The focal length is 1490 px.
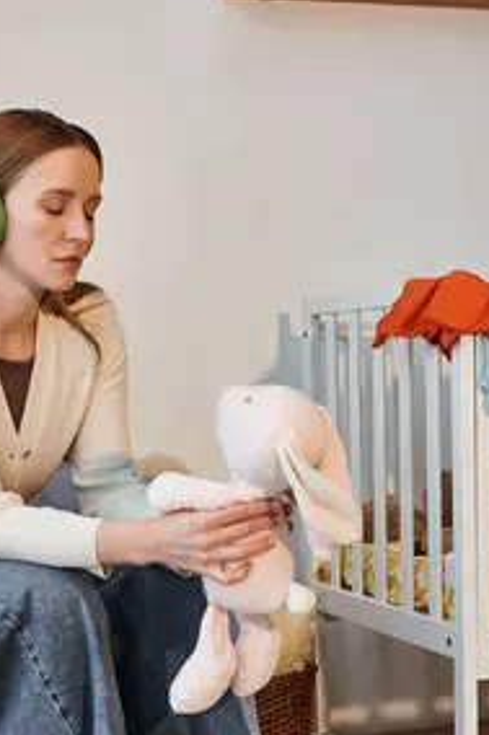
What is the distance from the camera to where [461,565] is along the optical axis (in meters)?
2.24

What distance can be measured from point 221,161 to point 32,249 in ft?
3.87

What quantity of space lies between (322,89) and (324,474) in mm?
1576

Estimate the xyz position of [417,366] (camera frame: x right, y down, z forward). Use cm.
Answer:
(36, 0, 307)

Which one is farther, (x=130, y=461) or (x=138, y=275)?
(x=138, y=275)

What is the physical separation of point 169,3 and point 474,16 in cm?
66

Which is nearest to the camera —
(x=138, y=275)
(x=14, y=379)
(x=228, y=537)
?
(x=228, y=537)

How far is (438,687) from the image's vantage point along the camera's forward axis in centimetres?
304

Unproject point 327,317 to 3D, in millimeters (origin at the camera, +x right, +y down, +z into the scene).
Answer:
(152, -92, 2749)

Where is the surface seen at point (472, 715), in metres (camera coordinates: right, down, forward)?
(0.35, 0.53, 2.24)

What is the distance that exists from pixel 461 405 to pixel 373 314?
47cm

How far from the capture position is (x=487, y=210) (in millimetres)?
3135

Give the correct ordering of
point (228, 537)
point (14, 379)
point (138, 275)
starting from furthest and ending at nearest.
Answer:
point (138, 275) → point (14, 379) → point (228, 537)

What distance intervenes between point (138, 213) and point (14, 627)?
1.37m

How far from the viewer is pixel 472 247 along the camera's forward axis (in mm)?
3123

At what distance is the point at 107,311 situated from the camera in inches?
80.8

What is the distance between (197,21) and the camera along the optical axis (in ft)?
9.59

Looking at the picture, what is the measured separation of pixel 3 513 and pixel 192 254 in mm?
1295

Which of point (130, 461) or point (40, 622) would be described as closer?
point (40, 622)

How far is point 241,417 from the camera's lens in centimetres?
158

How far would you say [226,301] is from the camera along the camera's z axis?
2945mm

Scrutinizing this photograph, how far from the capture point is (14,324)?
6.23 ft
